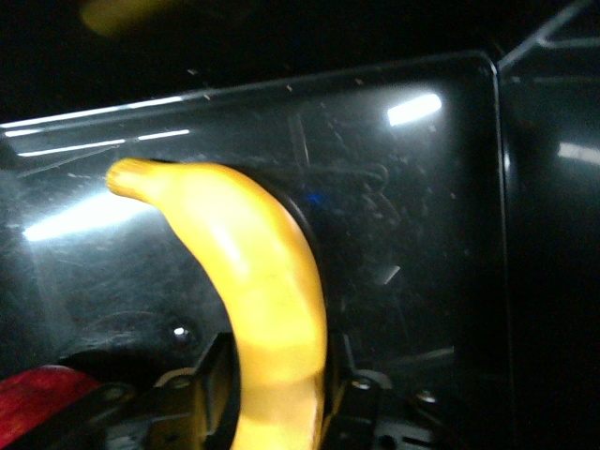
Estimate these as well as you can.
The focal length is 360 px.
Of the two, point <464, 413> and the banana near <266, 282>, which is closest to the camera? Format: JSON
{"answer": "point <464, 413>"}
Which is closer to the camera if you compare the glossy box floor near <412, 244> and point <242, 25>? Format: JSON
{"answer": "point <242, 25>"}
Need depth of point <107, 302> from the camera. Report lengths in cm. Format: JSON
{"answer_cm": 17.0}
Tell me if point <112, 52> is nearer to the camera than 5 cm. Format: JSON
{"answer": false}
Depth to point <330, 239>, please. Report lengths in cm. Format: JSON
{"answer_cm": 15.8}
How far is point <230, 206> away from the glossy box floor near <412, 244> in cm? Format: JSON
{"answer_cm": 7.9}
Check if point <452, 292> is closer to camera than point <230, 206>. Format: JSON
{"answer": false}
